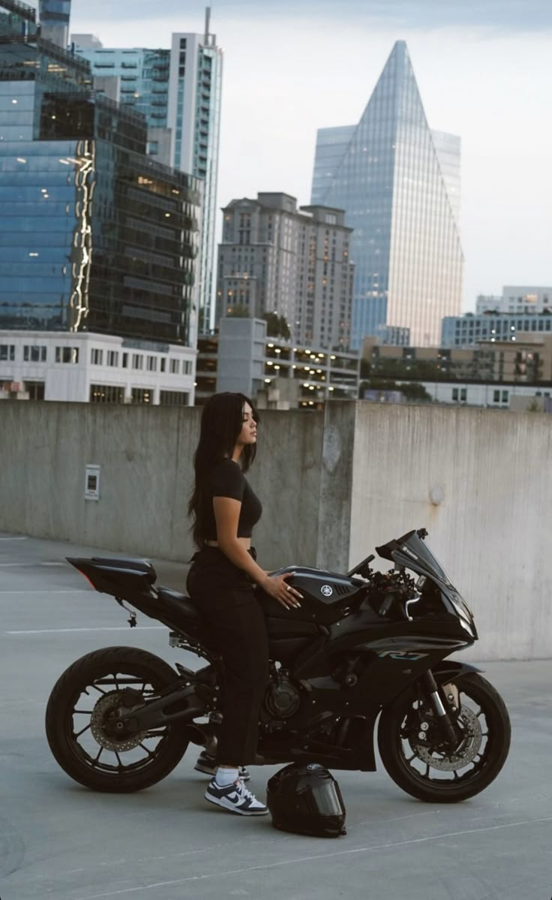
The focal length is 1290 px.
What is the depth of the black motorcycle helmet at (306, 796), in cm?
482.8
